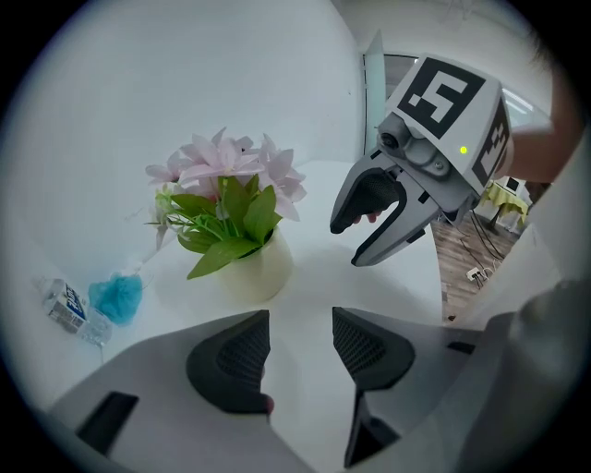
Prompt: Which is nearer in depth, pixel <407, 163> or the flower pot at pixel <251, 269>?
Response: Pixel <407, 163> is closest.

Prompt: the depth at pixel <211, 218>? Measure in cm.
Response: Approximately 12.9 cm.

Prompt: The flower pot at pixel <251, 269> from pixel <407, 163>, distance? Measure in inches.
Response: Roughly 7.4 in.

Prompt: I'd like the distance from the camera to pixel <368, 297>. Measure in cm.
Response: The camera is 17.3 cm from pixel <368, 297>.

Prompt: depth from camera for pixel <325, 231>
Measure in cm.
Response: Roughly 28.3 cm.

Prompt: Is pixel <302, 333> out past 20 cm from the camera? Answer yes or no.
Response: No

